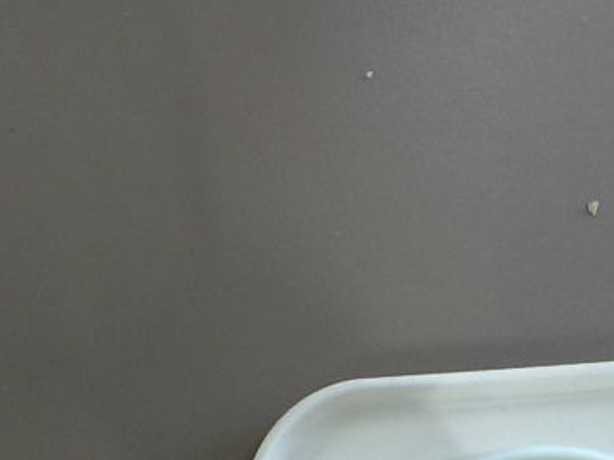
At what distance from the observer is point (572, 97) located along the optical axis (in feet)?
0.857

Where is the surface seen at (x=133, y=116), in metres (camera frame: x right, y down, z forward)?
(-0.053, -0.035, 0.238)

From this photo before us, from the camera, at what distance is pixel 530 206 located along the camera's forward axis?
0.823 ft

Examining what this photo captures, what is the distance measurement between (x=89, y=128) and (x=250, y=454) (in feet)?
0.349

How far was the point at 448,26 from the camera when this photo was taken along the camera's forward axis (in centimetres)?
26.0

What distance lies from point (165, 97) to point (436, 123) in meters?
0.086

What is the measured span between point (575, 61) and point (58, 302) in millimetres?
182

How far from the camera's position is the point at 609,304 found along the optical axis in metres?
0.248

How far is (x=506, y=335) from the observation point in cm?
24.1

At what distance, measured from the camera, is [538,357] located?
24.1 centimetres

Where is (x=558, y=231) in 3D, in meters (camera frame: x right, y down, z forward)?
(0.079, 0.000, 0.250)

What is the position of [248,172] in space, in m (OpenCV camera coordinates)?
(-0.018, -0.018, 0.240)

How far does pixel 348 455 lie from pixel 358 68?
0.119 m

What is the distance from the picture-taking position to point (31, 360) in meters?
0.219

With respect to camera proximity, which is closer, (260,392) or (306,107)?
(260,392)

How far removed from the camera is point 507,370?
0.765 feet

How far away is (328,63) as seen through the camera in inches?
9.88

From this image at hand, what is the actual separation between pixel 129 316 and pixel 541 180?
13.5cm

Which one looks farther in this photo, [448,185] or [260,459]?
[448,185]

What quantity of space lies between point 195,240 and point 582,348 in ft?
0.400

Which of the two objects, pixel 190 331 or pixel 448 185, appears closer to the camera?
pixel 190 331
